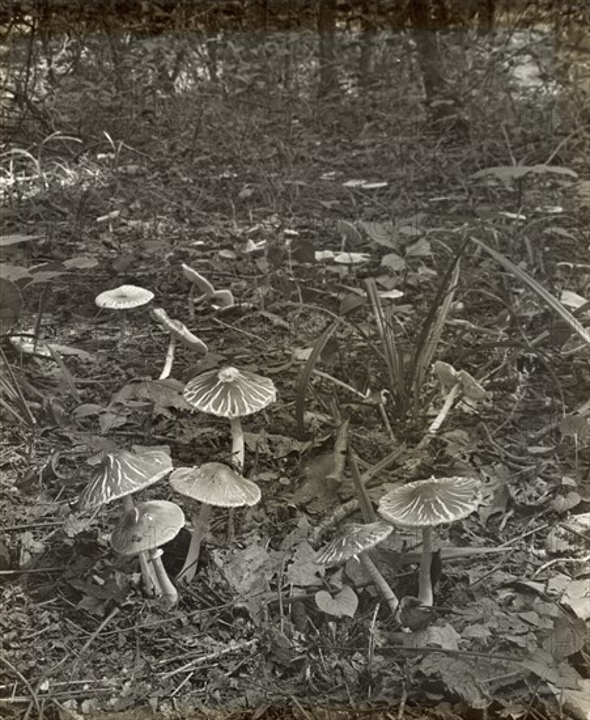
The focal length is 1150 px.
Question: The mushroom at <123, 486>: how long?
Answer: approx. 99 mm

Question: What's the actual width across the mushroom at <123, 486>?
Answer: approx. 61 mm

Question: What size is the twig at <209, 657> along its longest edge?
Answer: approx. 67 mm

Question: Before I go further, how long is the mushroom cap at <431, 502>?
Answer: approx. 69 mm

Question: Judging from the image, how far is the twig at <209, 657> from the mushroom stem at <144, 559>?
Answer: approx. 79 mm

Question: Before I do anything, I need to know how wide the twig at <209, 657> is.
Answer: approx. 4 mm

